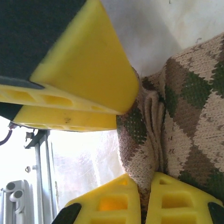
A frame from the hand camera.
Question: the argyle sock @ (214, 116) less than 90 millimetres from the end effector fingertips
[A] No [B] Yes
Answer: B

